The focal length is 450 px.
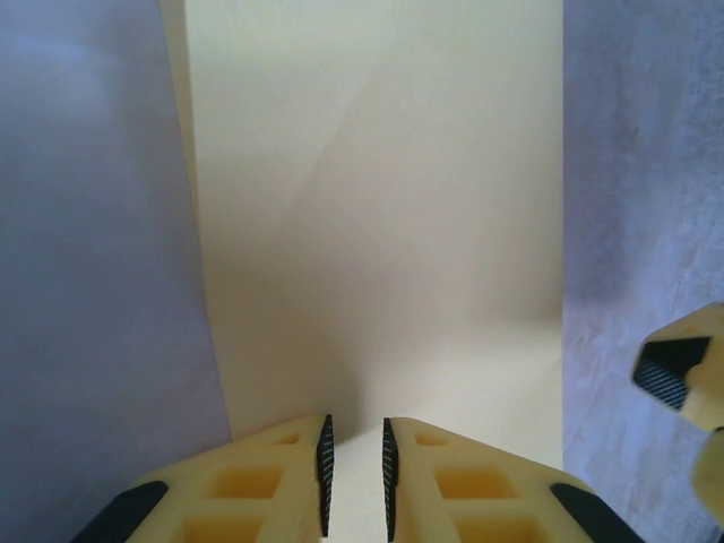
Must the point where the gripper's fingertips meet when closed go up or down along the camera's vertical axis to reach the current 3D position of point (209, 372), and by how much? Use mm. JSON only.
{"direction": "up", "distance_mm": 17}

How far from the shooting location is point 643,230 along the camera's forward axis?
8.03 inches

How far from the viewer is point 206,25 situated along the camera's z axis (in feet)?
0.237

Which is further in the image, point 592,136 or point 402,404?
point 592,136

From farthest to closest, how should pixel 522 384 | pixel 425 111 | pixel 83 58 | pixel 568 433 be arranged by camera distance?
pixel 568 433 → pixel 522 384 → pixel 425 111 → pixel 83 58

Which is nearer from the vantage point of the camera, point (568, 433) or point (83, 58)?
point (83, 58)

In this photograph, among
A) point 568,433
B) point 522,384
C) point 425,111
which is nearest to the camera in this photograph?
point 425,111

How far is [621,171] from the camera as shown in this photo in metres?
0.183

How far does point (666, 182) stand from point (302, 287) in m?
0.215

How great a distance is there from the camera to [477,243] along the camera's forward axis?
0.405 ft

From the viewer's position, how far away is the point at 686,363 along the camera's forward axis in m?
0.123

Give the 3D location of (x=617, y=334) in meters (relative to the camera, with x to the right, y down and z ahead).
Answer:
(0.117, 0.026, 0.197)

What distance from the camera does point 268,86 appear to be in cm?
7.9

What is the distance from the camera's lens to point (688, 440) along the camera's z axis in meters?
0.294

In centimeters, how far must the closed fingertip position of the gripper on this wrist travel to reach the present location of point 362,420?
0.9

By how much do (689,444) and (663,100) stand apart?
23.1 centimetres

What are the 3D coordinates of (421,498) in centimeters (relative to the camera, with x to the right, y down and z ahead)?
(0.9, 3.0, 6.0)

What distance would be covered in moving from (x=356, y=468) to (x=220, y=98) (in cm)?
8.3

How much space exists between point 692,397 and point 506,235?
69 millimetres

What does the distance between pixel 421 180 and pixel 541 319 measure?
0.076 meters

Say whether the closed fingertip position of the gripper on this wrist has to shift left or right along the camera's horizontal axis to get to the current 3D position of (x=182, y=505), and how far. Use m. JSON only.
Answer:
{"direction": "left", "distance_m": 0.024}

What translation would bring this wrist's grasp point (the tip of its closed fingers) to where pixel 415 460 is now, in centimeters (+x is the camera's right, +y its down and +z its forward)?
(0.9, -0.5, -2.3)

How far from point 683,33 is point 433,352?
21.7cm

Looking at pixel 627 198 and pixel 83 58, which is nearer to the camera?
pixel 83 58

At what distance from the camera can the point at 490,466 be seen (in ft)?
0.230

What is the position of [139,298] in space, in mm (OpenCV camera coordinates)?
(-34, 4, 70)

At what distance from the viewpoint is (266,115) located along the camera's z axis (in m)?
0.080
